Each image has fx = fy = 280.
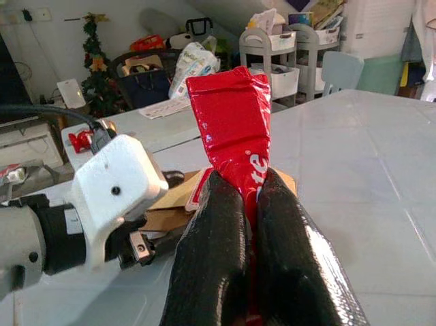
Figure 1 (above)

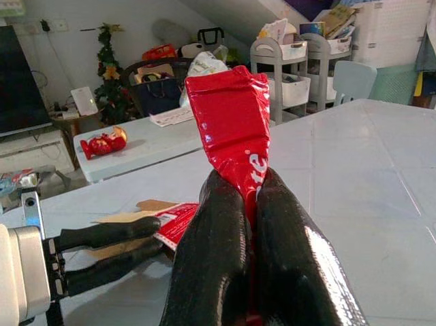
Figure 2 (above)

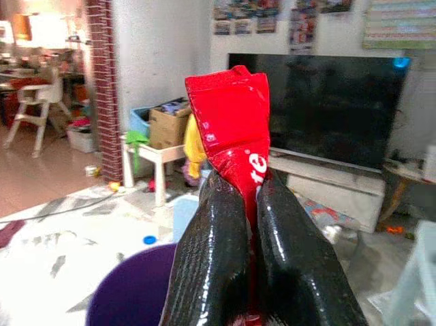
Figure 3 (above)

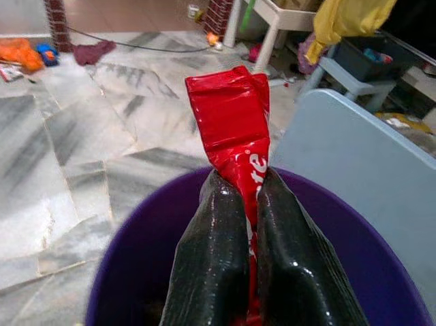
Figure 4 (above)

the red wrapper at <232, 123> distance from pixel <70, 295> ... 0.826 m
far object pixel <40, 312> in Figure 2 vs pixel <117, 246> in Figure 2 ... Pixel <117, 246> in Figure 2
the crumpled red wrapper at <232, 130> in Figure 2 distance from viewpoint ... 0.088 m
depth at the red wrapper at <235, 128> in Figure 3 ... 0.093 m
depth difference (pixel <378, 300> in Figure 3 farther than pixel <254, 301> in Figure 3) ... 1.077 m
